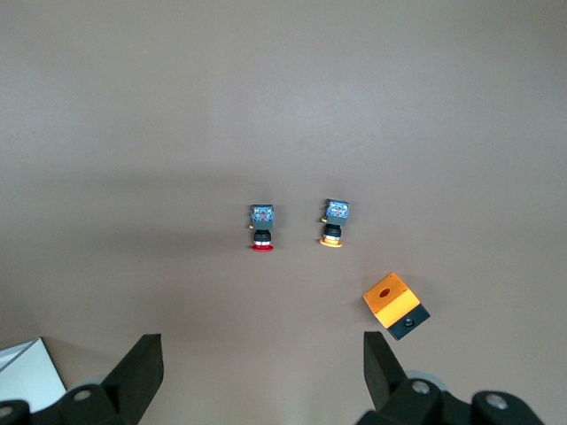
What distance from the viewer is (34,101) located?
531 mm

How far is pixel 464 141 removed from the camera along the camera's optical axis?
0.575 metres

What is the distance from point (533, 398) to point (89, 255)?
0.899 m

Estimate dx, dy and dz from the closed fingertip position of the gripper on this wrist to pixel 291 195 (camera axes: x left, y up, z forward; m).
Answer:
(-0.020, 0.091, 0.416)

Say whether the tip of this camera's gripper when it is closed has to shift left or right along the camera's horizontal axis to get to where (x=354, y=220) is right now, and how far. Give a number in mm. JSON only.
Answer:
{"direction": "right", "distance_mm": 131}

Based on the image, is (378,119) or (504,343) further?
(504,343)

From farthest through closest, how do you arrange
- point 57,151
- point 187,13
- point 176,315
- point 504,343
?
point 504,343 > point 176,315 > point 57,151 > point 187,13

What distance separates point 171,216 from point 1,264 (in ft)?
0.999

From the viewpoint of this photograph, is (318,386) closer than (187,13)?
No

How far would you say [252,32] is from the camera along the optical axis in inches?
20.64

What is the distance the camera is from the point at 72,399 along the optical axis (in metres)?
0.101

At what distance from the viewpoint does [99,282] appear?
596 mm

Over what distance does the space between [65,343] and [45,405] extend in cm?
9.9

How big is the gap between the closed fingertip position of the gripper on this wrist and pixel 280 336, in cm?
50.0

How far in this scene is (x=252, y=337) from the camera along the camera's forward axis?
0.633 m

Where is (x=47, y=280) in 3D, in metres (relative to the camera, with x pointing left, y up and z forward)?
(0.414, -0.116, 0.591)

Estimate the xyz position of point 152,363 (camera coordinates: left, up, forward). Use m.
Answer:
(0.057, -0.064, 0.145)

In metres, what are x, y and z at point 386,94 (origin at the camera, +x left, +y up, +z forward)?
(-0.164, 0.194, 0.553)

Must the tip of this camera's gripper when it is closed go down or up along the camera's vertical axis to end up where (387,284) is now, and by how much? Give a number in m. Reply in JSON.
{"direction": "down", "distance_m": 0.064}

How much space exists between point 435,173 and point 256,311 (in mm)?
397

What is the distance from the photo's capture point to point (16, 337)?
23.96 inches

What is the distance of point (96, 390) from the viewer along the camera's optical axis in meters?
0.106

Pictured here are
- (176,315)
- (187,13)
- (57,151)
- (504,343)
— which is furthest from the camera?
(504,343)

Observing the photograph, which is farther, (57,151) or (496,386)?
(496,386)

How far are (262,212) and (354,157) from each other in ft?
0.586

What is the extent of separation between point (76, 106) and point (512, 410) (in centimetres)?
63.2

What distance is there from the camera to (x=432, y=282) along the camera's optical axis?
0.626 metres
